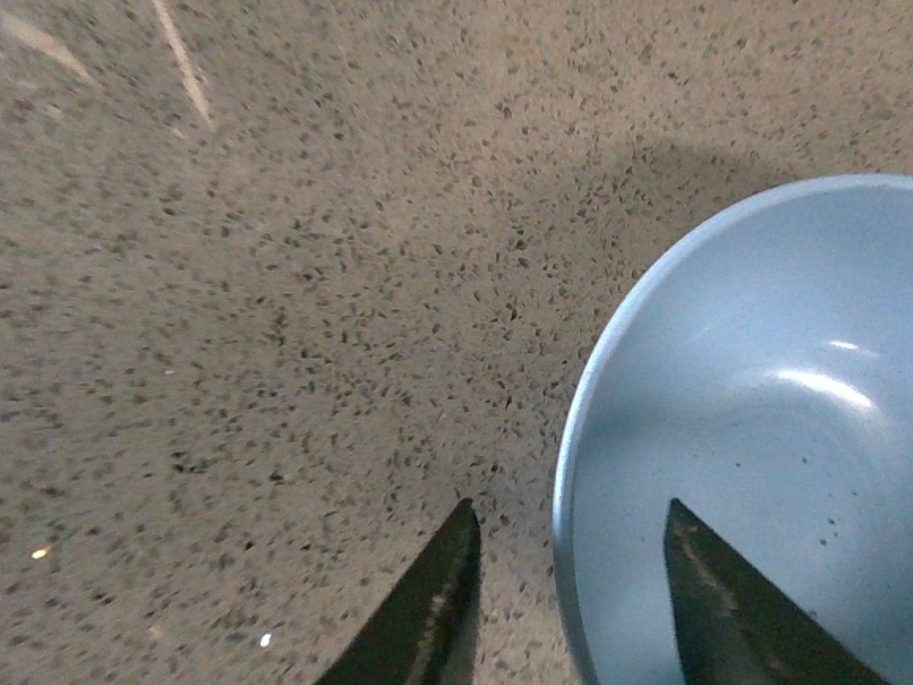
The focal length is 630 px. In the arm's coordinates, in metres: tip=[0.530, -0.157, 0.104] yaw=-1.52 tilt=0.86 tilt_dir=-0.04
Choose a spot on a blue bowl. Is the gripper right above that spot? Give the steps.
Blue bowl: at (792, 458)
Where the gripper would land: (559, 521)
Error right in the picture ≈ 0.068 m
Error up in the picture ≈ 0.024 m
Picture right, in the arm's axes = (cos(yaw), sin(yaw)) = (cos(-1.52), sin(-1.52)) = (0.051, -0.999)
Picture up, in the arm's axes = (-sin(yaw), cos(yaw)) = (0.999, 0.051)
Move = error right × picture right + error up × picture up = 0.068 × (0.051, -0.999) + 0.024 × (0.999, 0.051) = (0.027, -0.067) m
Target = tip + move = (0.530, -0.157) + (0.027, -0.067) = (0.557, -0.224) m
Length of the move = √(0.027² + (-0.067)²) = 0.072 m
Lined up (within 0.02 m)? 0.072 ≥ 0.02, so no
